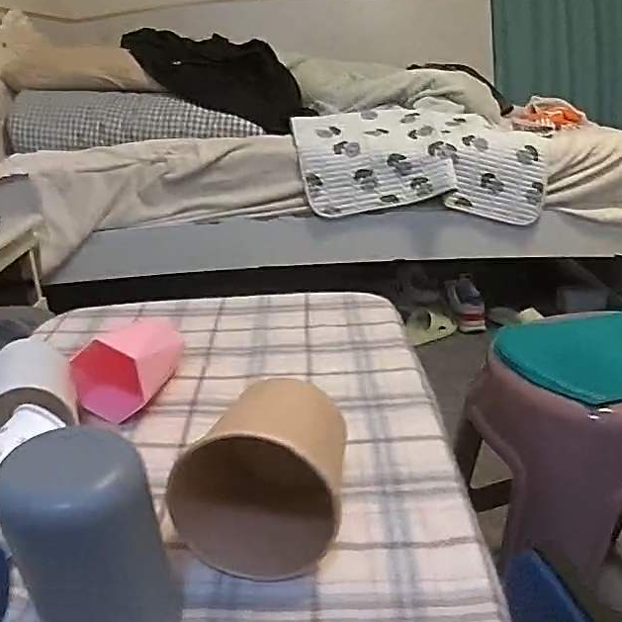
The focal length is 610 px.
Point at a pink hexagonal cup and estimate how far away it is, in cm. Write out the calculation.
Position in the image: (126, 376)
Opposite edges: (102, 334), (153, 397)
Size in pixels = √((153 - 102)² + (397 - 334)²) = 81 px
Physical size ≈ 6.1 cm
Depth = focal length · physical size / size in pixels = 610 · 6.1 / 81 = 45.9 cm
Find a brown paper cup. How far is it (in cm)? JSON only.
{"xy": [259, 485], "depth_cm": 36.5}
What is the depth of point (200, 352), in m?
0.57
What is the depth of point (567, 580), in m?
0.09
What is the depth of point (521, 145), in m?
1.45
